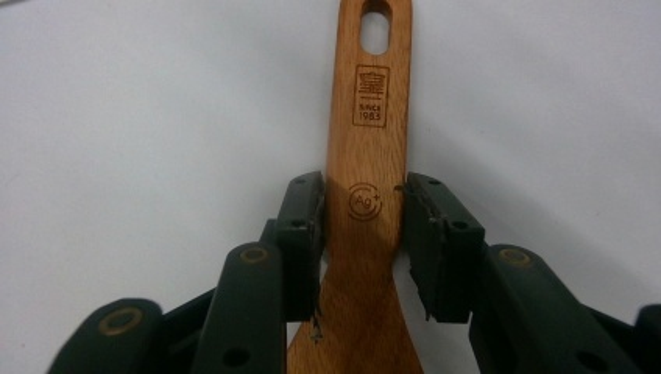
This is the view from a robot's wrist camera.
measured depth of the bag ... no bag visible
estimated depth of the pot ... not in frame
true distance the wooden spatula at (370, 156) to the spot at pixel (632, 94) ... 10.2 cm
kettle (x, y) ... can't see any kettle
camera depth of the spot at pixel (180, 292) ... 11.0 cm
